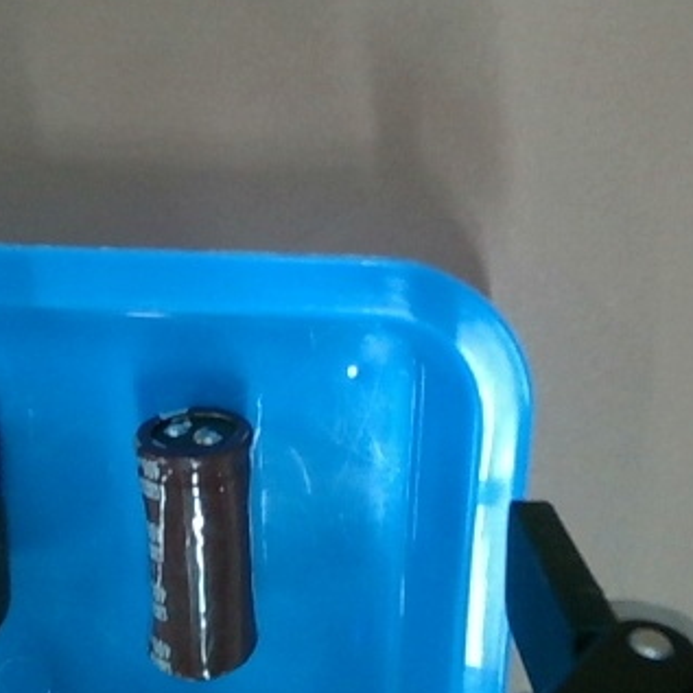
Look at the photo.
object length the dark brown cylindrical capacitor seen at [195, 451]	66 mm
